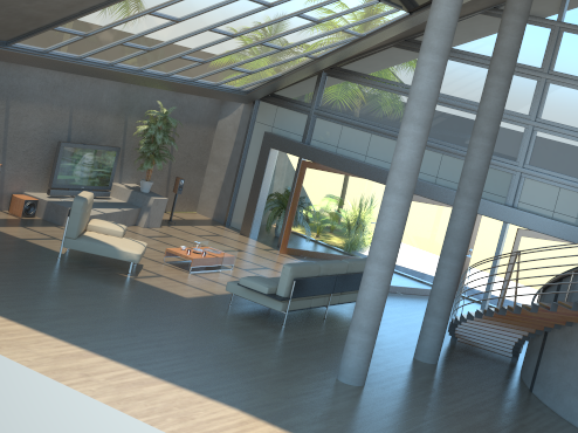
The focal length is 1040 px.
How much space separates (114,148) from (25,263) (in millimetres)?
5135

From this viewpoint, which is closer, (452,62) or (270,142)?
(452,62)

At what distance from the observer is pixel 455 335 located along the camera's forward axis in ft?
55.8

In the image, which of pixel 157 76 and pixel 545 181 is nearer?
pixel 545 181

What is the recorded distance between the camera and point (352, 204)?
2199cm

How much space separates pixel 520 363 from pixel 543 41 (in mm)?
5957

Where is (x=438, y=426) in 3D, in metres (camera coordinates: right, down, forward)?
(1.82, 2.56, 12.59)

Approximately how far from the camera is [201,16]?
55.5 feet

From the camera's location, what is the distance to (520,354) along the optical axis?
17.4 metres

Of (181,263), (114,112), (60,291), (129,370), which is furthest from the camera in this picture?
(114,112)

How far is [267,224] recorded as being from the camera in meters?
22.9

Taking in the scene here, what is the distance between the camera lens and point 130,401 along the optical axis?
11.2 m

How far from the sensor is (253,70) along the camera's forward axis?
67.8 ft

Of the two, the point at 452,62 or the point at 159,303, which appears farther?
the point at 452,62

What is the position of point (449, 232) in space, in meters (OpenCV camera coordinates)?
(2.38, 0.24, 15.24)

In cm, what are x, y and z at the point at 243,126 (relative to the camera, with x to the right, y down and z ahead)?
(-98, -198, 2314)

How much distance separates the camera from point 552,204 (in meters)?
18.5

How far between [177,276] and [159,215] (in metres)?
3.95

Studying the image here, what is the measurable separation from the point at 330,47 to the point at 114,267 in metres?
6.07

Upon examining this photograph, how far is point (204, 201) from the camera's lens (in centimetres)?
2388

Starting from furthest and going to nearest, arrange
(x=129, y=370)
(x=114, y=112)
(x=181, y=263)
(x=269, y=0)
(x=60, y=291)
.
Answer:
(x=114, y=112)
(x=181, y=263)
(x=269, y=0)
(x=60, y=291)
(x=129, y=370)

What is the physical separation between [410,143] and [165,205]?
356 inches

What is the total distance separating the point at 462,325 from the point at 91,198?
245 inches
